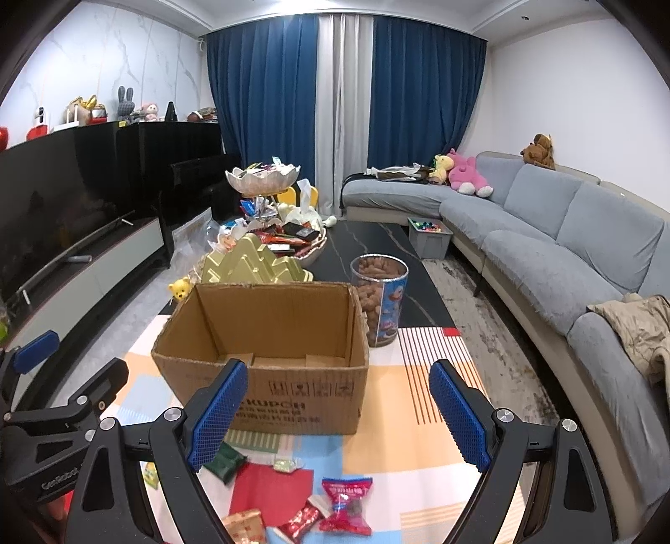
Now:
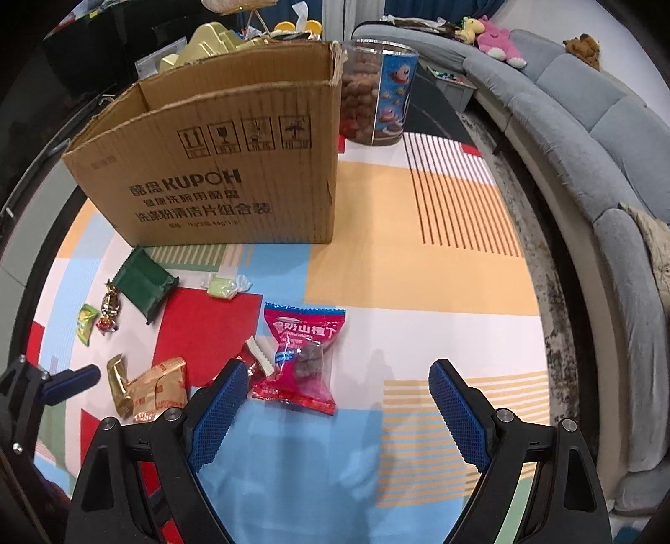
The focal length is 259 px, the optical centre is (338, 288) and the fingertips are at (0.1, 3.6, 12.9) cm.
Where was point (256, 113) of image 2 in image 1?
[323, 381]
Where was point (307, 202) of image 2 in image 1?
[345, 418]
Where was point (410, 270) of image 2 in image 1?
[410, 444]
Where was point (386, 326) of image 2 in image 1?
[398, 481]
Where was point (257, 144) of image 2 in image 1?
[320, 394]
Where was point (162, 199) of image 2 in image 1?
[241, 407]
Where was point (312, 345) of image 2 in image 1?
[356, 499]
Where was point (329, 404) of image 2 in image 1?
[367, 529]
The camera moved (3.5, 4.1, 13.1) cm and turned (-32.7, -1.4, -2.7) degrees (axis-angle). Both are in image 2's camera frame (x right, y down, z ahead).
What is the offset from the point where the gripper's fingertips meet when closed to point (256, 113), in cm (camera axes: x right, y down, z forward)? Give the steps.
In image 1: (323, 381)
Lens distortion: too large to triangulate
Depth by eye ≈ 11.0 cm
Right of the camera ≈ -4.4 cm
Down from the camera ≈ -9.3 cm
From the fingertips = (right, down, depth) − fingertips = (-4.4, -9.3, 11.0) − (0.1, 3.6, 12.9) = (-4.5, -12.9, -1.9) cm
Would the fingertips close on that exact spot? no
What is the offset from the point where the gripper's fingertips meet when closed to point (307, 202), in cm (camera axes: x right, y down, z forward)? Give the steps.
In image 1: (345, 418)
Lens distortion: too large to triangulate
Depth by eye ≈ 18.0 cm
Right of the camera ≈ -2.3 cm
Down from the camera ≈ -6.2 cm
From the fingertips = (right, down, depth) − fingertips = (-2.3, -6.2, 18.0) − (0.1, 3.6, 12.9) = (-2.4, -9.8, 5.1) cm
Would the fingertips close on that exact spot? no
